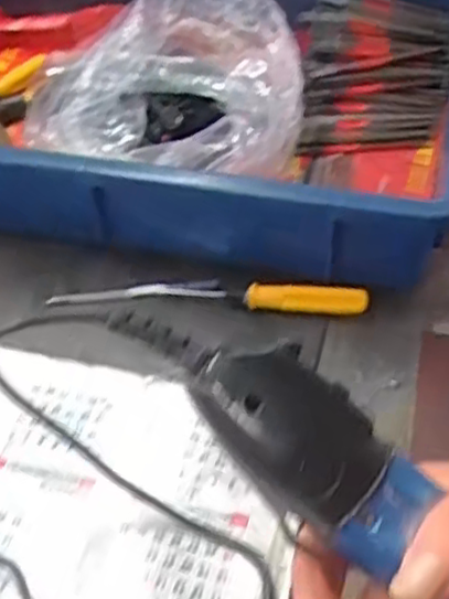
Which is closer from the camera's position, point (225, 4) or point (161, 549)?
point (161, 549)

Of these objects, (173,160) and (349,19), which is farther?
(349,19)

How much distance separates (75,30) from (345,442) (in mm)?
582

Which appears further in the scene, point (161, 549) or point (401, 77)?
point (401, 77)

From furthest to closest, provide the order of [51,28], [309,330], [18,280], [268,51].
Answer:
[51,28], [268,51], [18,280], [309,330]

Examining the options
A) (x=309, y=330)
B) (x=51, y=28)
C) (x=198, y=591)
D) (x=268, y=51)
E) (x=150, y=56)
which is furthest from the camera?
(x=51, y=28)

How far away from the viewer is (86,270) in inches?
20.37

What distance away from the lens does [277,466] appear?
0.816 feet

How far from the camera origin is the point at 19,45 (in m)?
0.719

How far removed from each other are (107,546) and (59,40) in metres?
0.526

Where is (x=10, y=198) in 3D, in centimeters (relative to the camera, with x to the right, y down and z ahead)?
(-13.9, -6.5, 49.9)

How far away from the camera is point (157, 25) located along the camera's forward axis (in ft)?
1.884

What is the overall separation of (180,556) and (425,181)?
33.3cm

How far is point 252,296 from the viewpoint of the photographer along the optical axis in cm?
46.9

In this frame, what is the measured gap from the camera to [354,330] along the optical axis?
1.512ft

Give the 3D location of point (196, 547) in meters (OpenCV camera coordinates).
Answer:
(-0.013, 0.121, 0.368)

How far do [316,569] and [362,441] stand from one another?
0.159 ft

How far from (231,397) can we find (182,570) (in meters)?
0.148

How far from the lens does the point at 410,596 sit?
0.219 metres

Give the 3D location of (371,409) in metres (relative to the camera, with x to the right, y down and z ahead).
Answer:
(0.081, 0.061, 0.427)

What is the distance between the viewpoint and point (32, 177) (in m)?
0.479

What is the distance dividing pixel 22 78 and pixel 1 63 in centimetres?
6.7

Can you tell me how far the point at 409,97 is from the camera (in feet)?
1.969
